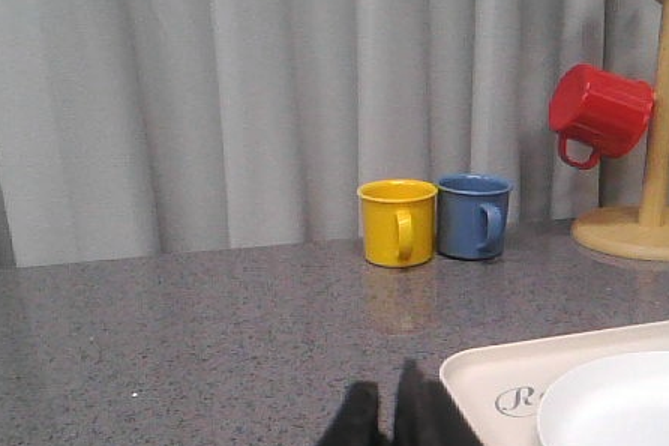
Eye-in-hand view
A grasp on the blue mug seen at (x=474, y=200) requires a jaw opening of about 67 mm.
